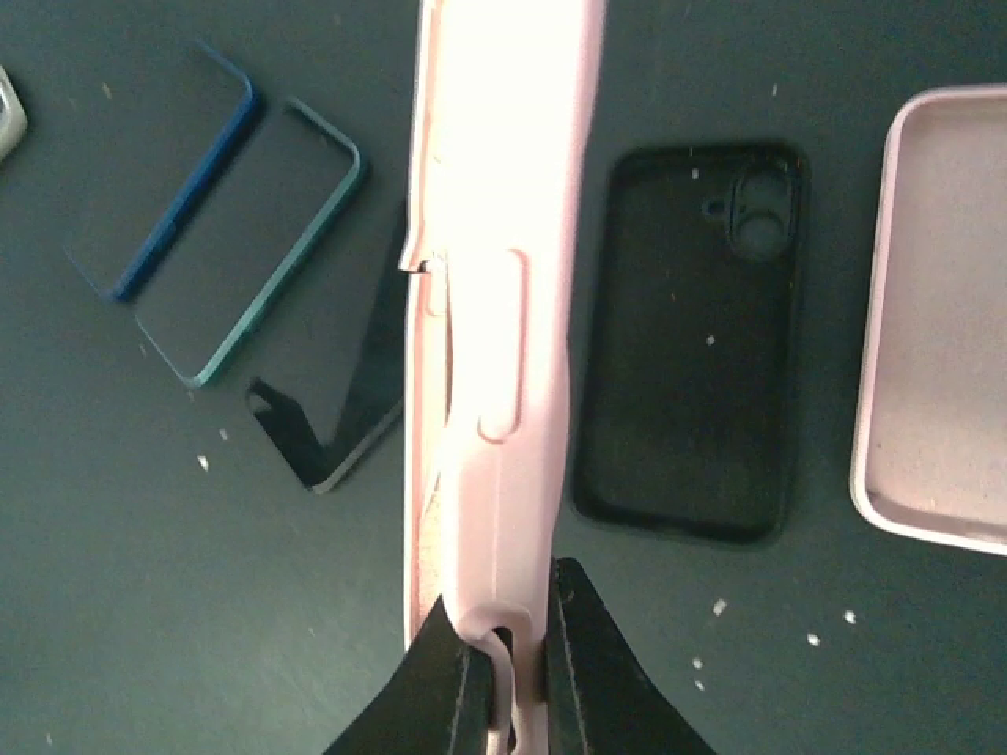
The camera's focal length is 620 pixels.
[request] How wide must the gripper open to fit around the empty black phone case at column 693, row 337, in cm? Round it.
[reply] About 7 centimetres.
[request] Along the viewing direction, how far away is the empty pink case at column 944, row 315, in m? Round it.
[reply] 0.20 metres or so.
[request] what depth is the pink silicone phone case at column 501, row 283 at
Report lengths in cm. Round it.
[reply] Somewhere near 5 centimetres.
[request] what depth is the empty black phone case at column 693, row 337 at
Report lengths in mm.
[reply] Approximately 232 millimetres.
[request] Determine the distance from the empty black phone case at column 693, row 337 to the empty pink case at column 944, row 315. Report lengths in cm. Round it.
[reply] approx 8 centimetres
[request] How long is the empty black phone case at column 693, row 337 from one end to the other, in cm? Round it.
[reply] Probably 15 centimetres.
